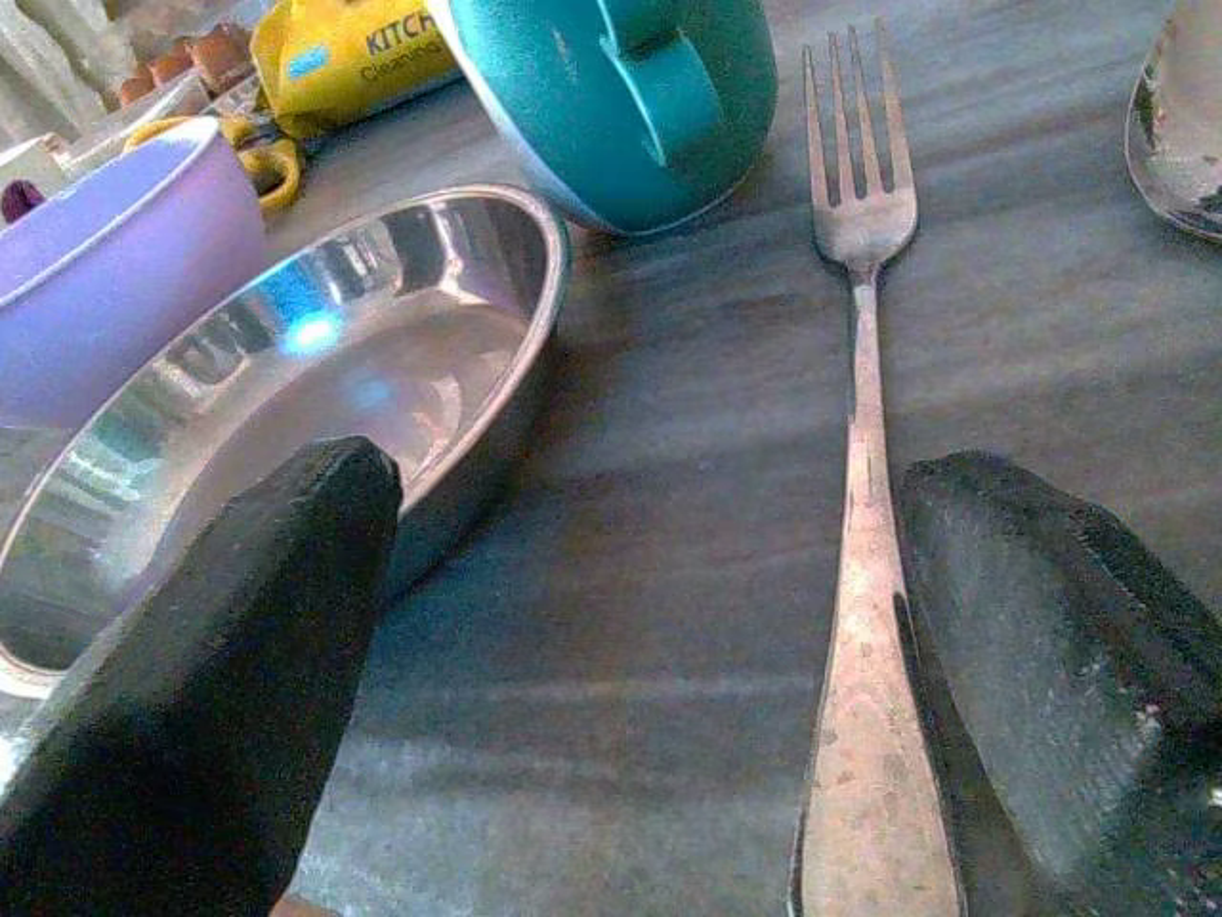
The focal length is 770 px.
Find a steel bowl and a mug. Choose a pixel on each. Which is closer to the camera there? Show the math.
Steel bowl: pixel (401, 333), depth: about 21.4 cm
Mug: pixel (669, 104), depth: about 14.7 cm
Comparison: 14.7 < 21.4
Answer: mug
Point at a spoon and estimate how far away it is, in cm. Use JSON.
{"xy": [1173, 132], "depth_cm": 12.8}
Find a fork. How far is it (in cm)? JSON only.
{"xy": [871, 851], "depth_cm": 8.4}
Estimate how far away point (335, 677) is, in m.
0.076
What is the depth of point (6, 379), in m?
0.229
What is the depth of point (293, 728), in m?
0.067
